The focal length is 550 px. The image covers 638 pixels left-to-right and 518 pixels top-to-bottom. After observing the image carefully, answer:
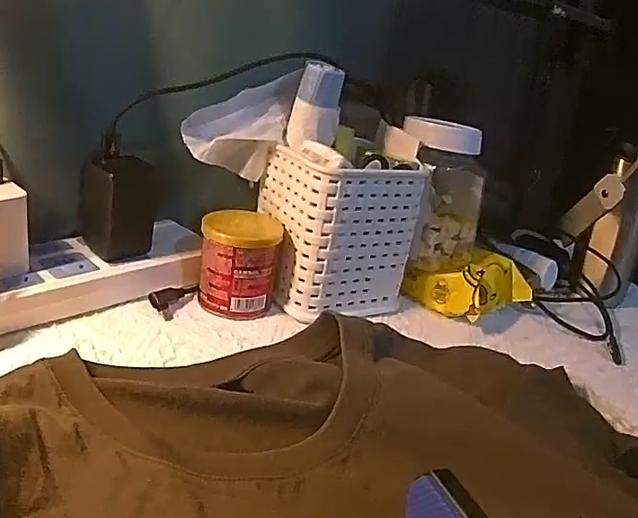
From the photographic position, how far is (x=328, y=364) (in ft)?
1.061

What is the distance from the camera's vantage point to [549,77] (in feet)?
2.027

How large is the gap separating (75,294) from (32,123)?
0.119 meters

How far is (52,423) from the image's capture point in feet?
0.769

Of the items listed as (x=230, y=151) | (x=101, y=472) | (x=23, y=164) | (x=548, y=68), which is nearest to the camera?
(x=101, y=472)

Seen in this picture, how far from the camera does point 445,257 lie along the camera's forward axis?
0.436m

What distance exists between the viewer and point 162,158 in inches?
15.10

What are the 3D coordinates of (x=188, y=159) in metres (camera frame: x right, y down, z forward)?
(-0.094, -0.074, 0.394)

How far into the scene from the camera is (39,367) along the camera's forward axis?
263mm

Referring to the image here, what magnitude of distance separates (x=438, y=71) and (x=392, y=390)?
1.401ft

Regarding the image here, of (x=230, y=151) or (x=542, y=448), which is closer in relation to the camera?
(x=542, y=448)

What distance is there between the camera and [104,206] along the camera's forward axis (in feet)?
1.144

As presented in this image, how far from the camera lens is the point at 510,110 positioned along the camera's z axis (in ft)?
2.154

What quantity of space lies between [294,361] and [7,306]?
0.180 meters

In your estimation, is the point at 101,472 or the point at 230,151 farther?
the point at 230,151

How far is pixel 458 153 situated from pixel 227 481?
0.977 feet

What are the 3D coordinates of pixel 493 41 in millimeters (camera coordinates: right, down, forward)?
(225, -262, 615)

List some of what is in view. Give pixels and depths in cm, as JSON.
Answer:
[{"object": "red can", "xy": [239, 265], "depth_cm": 36.6}, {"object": "power strip", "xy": [70, 284], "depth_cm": 33.2}]
